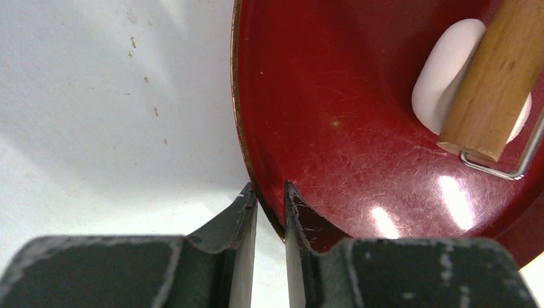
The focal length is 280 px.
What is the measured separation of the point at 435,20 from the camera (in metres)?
0.16

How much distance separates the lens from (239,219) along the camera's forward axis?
9.3cm

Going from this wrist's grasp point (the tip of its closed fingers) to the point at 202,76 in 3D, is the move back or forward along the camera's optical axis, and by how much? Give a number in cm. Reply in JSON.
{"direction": "back", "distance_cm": 1.8}

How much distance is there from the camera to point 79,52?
115 millimetres

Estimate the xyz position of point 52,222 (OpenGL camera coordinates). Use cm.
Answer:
(-10.3, -3.2, -12.8)

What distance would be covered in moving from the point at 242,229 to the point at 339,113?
0.308ft

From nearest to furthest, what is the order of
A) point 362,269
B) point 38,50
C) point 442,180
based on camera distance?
point 362,269 → point 38,50 → point 442,180

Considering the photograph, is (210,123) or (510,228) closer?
(210,123)

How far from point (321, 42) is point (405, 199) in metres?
0.12

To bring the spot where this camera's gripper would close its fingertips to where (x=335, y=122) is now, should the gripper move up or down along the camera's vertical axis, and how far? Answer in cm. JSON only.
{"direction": "up", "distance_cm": 3.7}

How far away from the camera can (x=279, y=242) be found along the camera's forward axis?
0.556 ft

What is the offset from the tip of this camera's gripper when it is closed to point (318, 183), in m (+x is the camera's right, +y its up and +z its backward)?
(0.027, 0.002, -0.010)

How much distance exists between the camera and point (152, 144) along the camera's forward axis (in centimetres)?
13.2

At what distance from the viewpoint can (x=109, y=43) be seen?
0.384 ft

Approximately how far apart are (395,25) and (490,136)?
76 mm

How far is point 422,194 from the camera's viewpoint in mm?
188

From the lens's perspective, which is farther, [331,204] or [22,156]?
[331,204]

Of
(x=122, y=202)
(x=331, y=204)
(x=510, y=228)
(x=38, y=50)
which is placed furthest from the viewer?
(x=510, y=228)

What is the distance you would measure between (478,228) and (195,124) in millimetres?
228

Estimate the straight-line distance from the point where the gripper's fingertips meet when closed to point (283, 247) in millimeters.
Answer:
45

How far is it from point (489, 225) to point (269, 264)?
0.18 m

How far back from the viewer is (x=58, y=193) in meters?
0.13

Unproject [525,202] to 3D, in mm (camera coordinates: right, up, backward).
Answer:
(205, -39, -223)

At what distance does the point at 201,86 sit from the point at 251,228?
0.237ft

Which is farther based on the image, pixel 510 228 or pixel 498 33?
pixel 510 228

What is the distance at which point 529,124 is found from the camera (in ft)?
0.64

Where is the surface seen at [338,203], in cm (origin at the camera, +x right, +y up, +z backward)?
(3.9, -3.0, -16.7)
